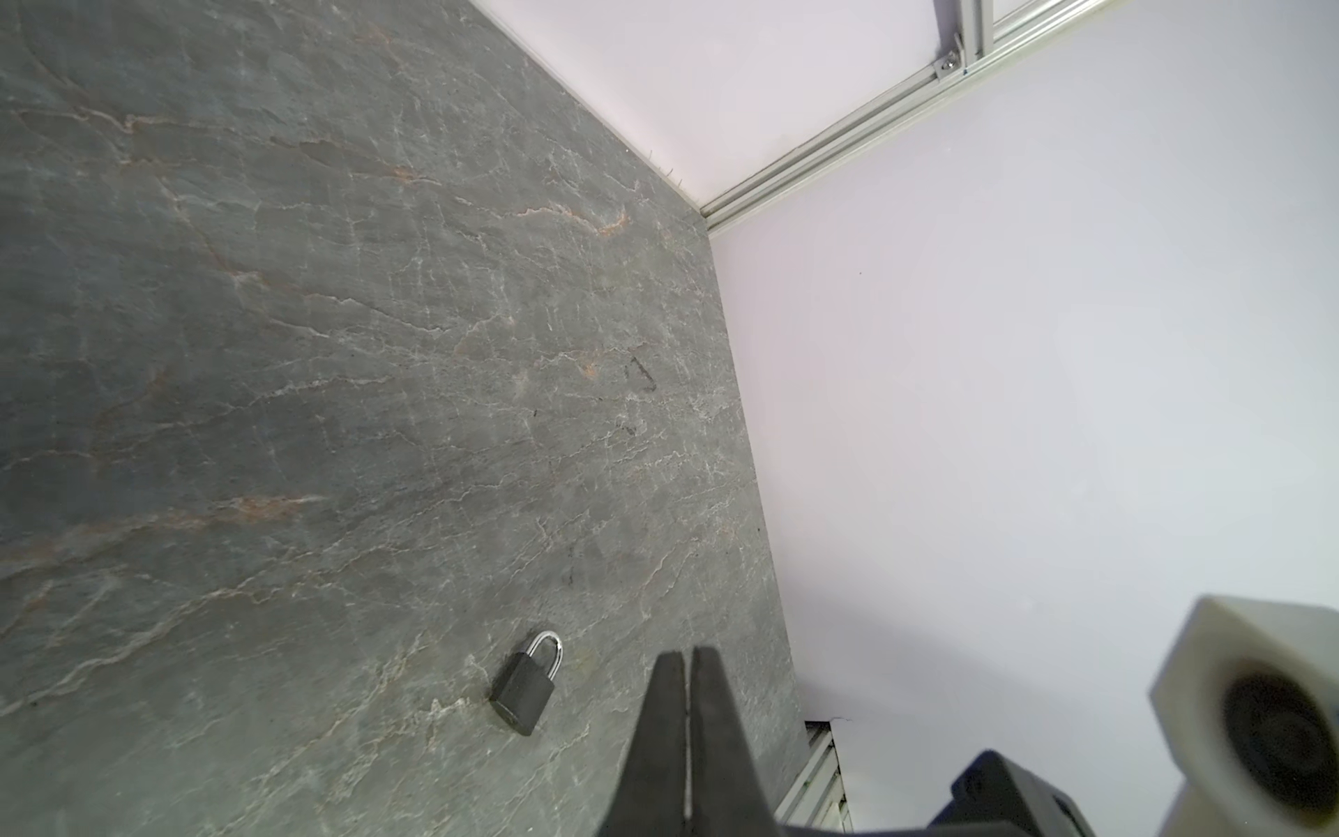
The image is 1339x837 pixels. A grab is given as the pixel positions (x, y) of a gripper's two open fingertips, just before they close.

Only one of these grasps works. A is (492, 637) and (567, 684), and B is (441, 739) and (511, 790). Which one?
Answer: A

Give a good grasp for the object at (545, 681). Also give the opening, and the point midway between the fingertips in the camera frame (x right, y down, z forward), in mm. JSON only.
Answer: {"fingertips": [[500, 644], [554, 702]], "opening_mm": 54, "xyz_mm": [-91, 148, 284]}

